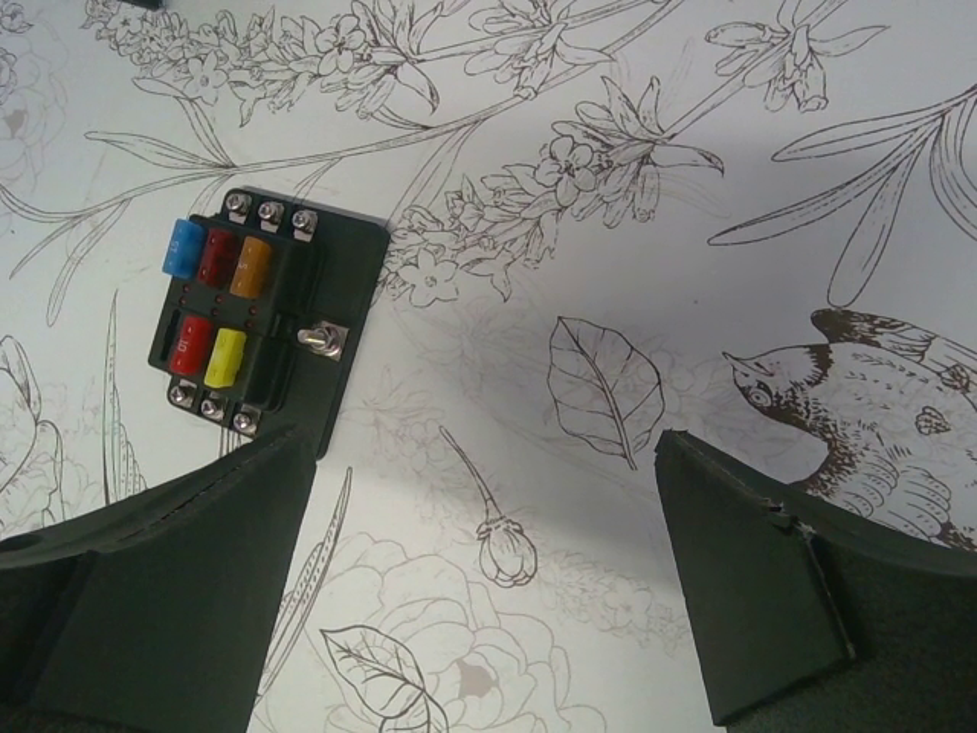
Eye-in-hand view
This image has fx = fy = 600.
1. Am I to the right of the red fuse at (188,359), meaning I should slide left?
Yes
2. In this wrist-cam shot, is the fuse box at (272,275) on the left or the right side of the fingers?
Left, no doubt.
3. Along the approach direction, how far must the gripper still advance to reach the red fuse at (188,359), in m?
0.046 metres in the pointing direction.
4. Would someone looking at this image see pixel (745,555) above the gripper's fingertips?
No.
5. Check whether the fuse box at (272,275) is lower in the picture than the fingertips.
No.
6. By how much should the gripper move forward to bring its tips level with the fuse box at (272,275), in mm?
About 68 millimetres along the axis.
